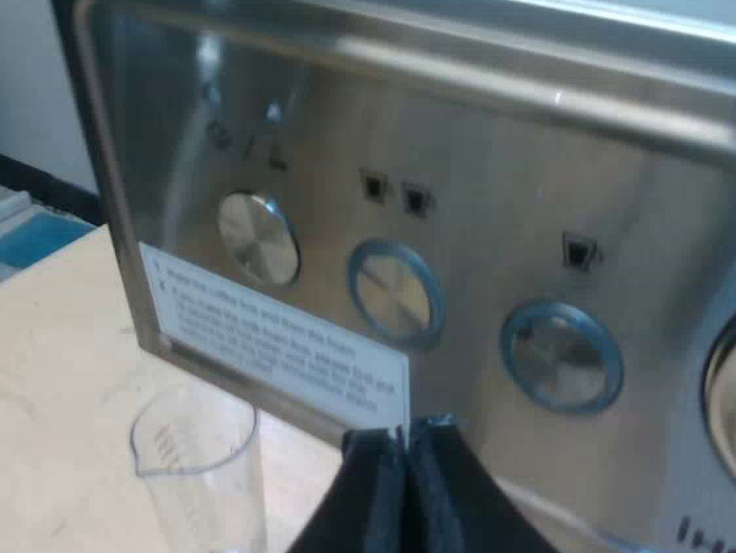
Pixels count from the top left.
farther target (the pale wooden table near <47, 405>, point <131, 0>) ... the pale wooden table near <47, 405>
